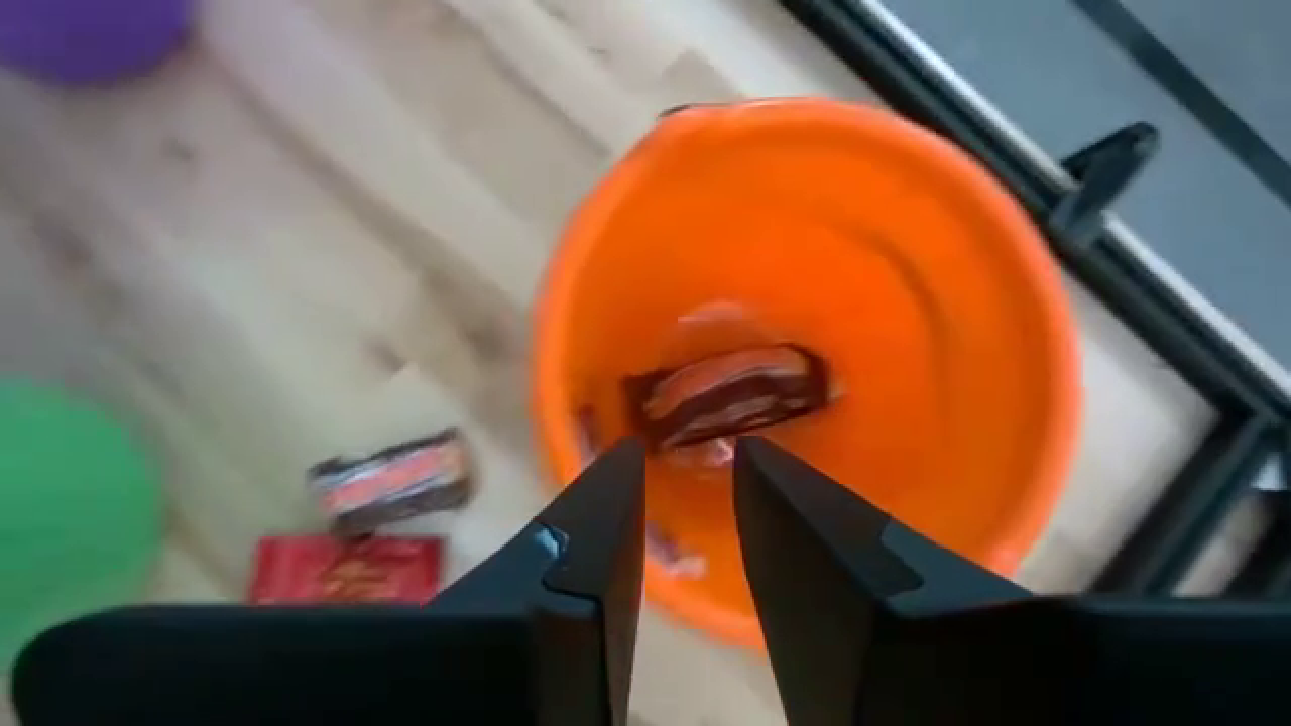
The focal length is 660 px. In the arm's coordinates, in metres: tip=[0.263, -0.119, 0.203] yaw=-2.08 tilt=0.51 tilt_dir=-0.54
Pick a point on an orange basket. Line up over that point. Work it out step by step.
Orange basket: pixel (795, 210)
Where the gripper would land: (659, 463)
Error right in the image ≈ 0.048 m
Error up in the image ≈ 0.096 m
Image right, in the arm's axes = (cos(yaw), sin(yaw)) = (cos(-2.08), sin(-2.08)) = (-0.487, -0.873)
Image up, in the arm's axes = (-sin(yaw), cos(yaw)) = (0.873, -0.487)
Move = error right × image right + error up × image up = 0.048 × (-0.487, -0.873) + 0.096 × (0.873, -0.487) = (0.060, -0.089) m
Target = tip + move = (0.263, -0.119) + (0.060, -0.089) = (0.323, -0.208) m
Length of the move = √(0.060² + (-0.089)²) = 0.107 m
Lined up already (within 0.02 m)? 0.107 ≥ 0.02, so no
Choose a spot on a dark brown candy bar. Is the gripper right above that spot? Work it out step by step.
Dark brown candy bar: pixel (747, 390)
Where the gripper would land: (659, 463)
Error right in the image ≈ 0.040 m
Error up in the image ≈ 0.034 m
Image right, in the arm's axes = (cos(yaw), sin(yaw)) = (cos(-2.08), sin(-2.08)) = (-0.487, -0.873)
Image up, in the arm's axes = (-sin(yaw), cos(yaw)) = (0.873, -0.487)
Move = error right × image right + error up × image up = 0.040 × (-0.487, -0.873) + 0.034 × (0.873, -0.487) = (0.010, -0.051) m
Target = tip + move = (0.263, -0.119) + (0.010, -0.051) = (0.273, -0.170) m
Length of the move = √(0.010² + (-0.051)²) = 0.052 m
Lined up (within 0.02 m)? 0.052 ≥ 0.02, so no
